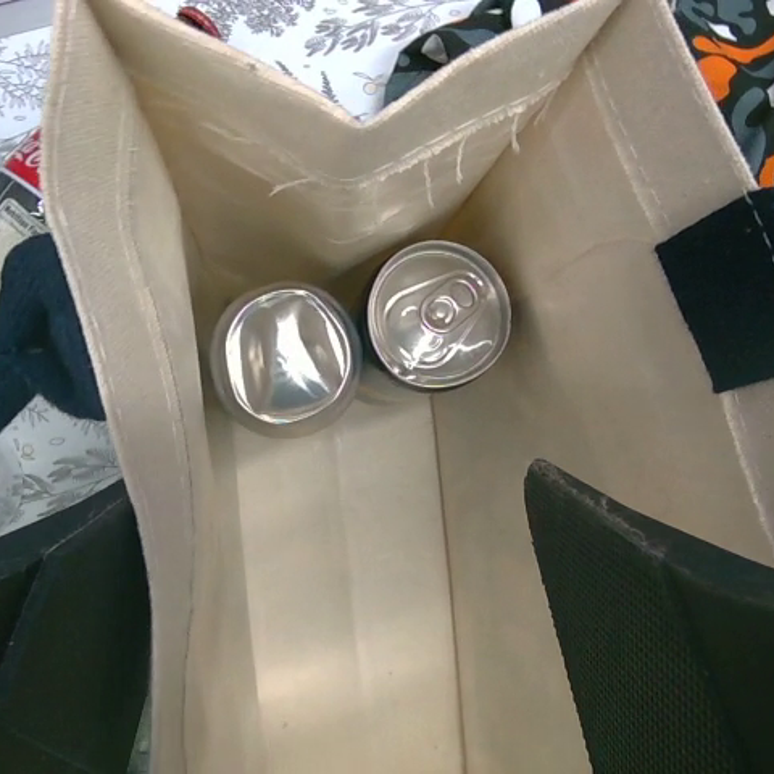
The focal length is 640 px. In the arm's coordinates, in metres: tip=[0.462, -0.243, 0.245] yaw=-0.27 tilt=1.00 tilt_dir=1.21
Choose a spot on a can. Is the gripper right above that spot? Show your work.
Can: pixel (284, 342)
Spot straight below the gripper: (308, 467)
Error right in the image ≈ -0.016 m
Error up in the image ≈ 0.044 m
Image right, in the arm's axes = (cos(yaw), sin(yaw)) = (cos(-0.27), sin(-0.27)) = (0.964, -0.267)
Image up, in the arm's axes = (-sin(yaw), cos(yaw)) = (0.267, 0.964)
Move = error right × image right + error up × image up = -0.016 × (0.964, -0.267) + 0.044 × (0.267, 0.964) = (-0.004, 0.047) m
Target = tip + move = (0.462, -0.243) + (-0.004, 0.047) = (0.458, -0.196) m
Length of the move = √((-0.004)² + 0.047²) = 0.047 m
Lined up (within 0.02 m)? 0.047 ≥ 0.02, so no
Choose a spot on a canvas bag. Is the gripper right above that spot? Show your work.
Canvas bag: pixel (352, 621)
Spot straight below the gripper: (308, 467)
Error right in the image ≈ 0.026 m
Error up in the image ≈ -0.088 m
Image right, in the arm's axes = (cos(yaw), sin(yaw)) = (cos(-0.27), sin(-0.27)) = (0.964, -0.267)
Image up, in the arm's axes = (-sin(yaw), cos(yaw)) = (0.267, 0.964)
Move = error right × image right + error up × image up = 0.026 × (0.964, -0.267) + (-0.088) × (0.267, 0.964) = (0.002, -0.092) m
Target = tip + move = (0.462, -0.243) + (0.002, -0.092) = (0.464, -0.335) m
Length of the move = √(0.002² + (-0.092)²) = 0.092 m
Lined up (within 0.02 m)? 0.092 ≥ 0.02, so no
